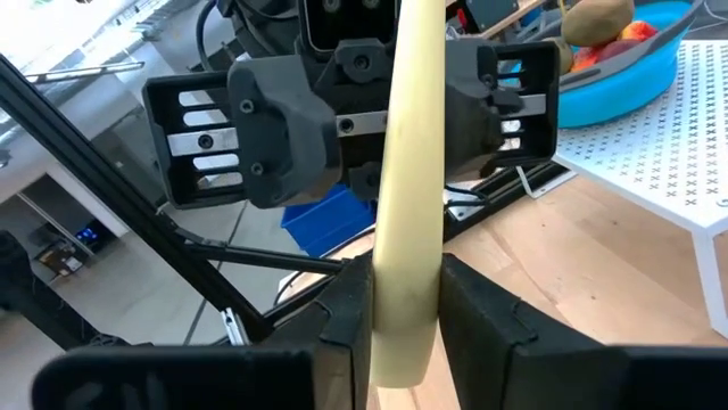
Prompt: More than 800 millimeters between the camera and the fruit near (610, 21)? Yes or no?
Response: No.

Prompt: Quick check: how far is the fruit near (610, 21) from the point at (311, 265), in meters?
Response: About 0.496 meters, straight-line.

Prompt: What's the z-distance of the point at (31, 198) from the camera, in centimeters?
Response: Close to 463.2 centimeters.

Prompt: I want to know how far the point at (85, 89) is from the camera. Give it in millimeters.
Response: 4346 millimeters or so.

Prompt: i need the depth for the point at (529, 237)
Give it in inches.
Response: Depth: 20.4 inches.

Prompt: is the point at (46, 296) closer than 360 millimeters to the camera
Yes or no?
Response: No.

